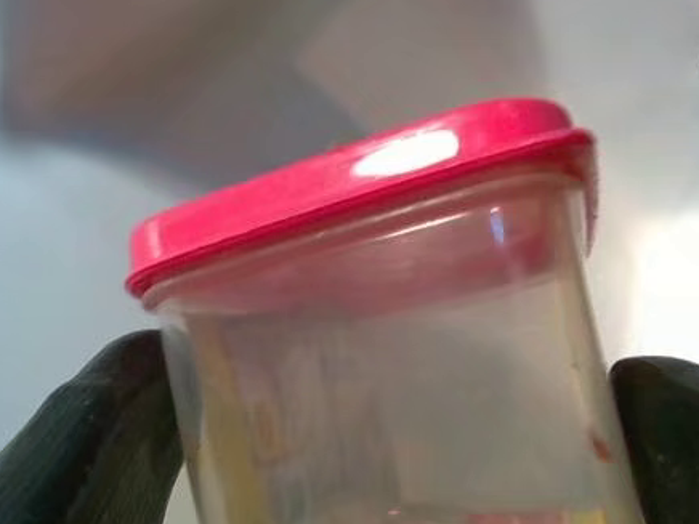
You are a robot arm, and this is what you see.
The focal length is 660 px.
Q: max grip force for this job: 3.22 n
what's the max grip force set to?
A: the max grip force is set to 3.22 n.
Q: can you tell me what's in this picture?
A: a clear plastic container with a bright pink lid sits between two dark gripper fingers, with a blurry pale background behind it.
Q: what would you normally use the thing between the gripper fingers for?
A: it's normally used for storing food or other small items.
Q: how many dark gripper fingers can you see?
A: there are two dark gripper fingers, one on each side.
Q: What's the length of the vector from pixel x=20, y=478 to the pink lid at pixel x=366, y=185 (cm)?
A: The real-world distance between pixel x=20, y=478 and the pink lid at pixel x=366, y=185 is approximately 4.6 cm.
